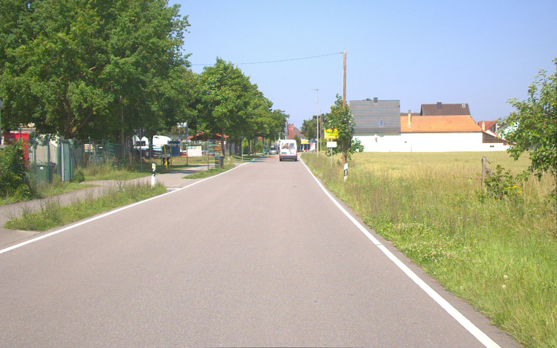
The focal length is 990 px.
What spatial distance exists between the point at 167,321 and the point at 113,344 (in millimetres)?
1043

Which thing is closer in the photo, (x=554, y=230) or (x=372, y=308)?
(x=372, y=308)

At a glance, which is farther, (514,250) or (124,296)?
(514,250)

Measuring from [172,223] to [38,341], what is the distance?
12567 millimetres

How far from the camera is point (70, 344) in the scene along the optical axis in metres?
7.85

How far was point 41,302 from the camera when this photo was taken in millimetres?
10010

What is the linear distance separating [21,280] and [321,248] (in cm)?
544

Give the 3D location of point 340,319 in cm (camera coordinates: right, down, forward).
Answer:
(59, 136, 913)

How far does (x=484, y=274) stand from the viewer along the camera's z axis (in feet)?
35.7

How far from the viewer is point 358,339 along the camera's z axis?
8205mm

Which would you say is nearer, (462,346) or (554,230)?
(462,346)

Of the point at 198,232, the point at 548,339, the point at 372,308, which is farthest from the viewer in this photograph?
the point at 198,232

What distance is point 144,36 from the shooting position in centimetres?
5839

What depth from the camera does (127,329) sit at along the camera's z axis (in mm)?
8568

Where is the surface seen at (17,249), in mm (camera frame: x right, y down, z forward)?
(-3953, 1193, 15176)

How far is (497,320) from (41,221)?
12.2m

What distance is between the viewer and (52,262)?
13495mm

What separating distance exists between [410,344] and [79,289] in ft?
14.1

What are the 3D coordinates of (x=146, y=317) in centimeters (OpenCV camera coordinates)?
(-121, 135, 924)

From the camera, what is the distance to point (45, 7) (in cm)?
6018

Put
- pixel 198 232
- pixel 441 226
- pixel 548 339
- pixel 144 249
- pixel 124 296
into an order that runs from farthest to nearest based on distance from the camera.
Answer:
pixel 198 232
pixel 441 226
pixel 144 249
pixel 124 296
pixel 548 339

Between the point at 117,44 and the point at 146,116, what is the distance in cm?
1411

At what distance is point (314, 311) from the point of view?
9.57 m
